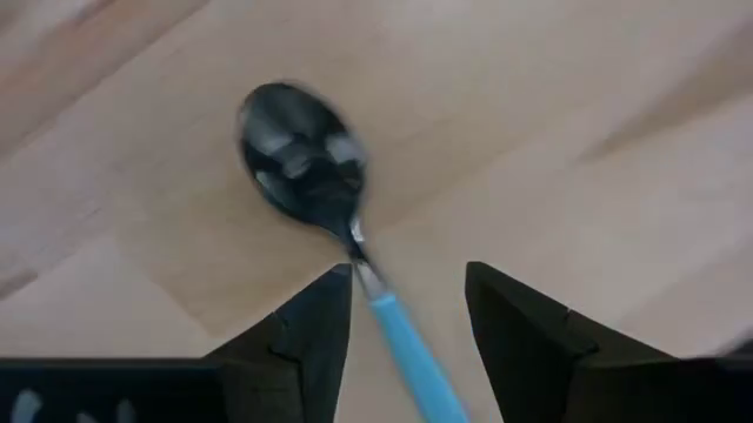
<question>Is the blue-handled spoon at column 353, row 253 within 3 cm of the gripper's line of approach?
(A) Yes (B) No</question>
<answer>A</answer>
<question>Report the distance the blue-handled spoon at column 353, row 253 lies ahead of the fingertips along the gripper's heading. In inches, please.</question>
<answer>0.8 in</answer>
